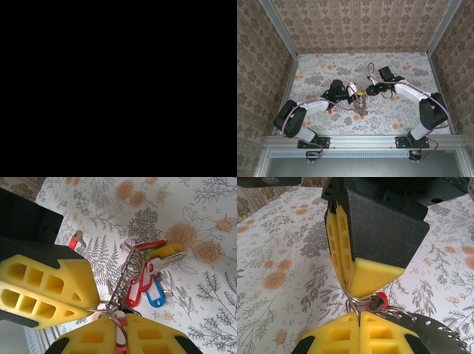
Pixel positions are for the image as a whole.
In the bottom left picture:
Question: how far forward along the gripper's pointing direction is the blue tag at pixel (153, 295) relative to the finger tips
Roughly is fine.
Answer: 10 cm

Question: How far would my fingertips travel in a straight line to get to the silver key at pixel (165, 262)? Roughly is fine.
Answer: 12 cm

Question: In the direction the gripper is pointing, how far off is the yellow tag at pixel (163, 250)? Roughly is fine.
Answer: 11 cm

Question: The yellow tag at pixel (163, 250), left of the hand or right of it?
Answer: right

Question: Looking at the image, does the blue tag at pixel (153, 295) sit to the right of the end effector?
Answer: yes

